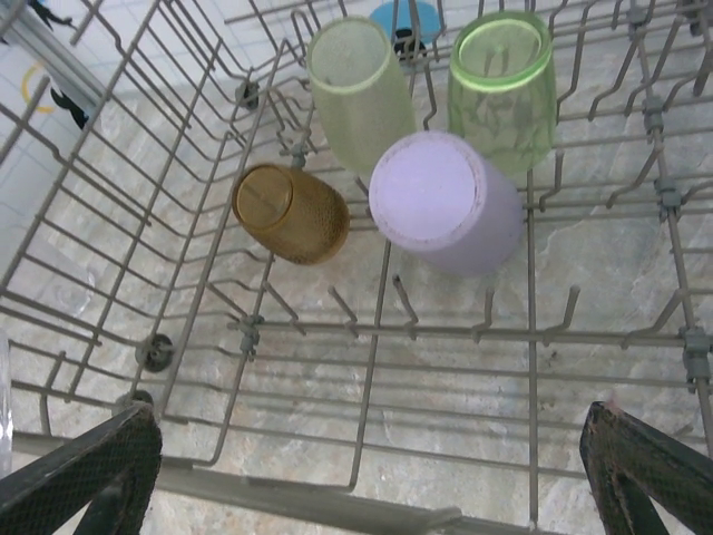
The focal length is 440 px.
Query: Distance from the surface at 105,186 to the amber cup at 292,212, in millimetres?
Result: Around 432 millimetres.
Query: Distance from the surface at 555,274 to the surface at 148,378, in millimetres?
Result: Around 366 millimetres.
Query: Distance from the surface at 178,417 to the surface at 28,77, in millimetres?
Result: Around 631 millimetres.
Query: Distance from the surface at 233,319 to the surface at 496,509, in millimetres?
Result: Around 261 millimetres.
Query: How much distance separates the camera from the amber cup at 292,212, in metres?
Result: Around 0.302 metres.
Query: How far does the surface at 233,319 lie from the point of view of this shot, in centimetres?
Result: Around 39.9 centimetres.
